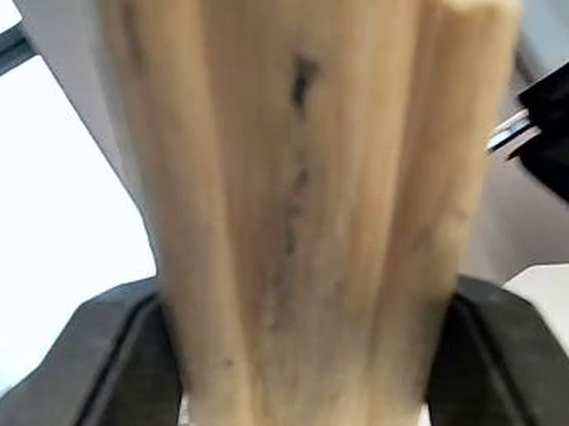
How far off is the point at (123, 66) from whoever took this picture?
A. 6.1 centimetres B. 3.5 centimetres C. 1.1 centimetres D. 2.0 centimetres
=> A
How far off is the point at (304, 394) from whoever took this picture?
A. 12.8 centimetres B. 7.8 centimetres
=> B
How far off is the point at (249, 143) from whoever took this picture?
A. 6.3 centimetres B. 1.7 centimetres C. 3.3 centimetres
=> A
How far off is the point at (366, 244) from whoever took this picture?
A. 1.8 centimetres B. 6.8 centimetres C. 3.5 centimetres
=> B
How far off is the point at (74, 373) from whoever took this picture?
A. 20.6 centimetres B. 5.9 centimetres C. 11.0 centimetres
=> B
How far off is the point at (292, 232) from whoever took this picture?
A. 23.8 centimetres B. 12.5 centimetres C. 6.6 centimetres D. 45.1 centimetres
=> C
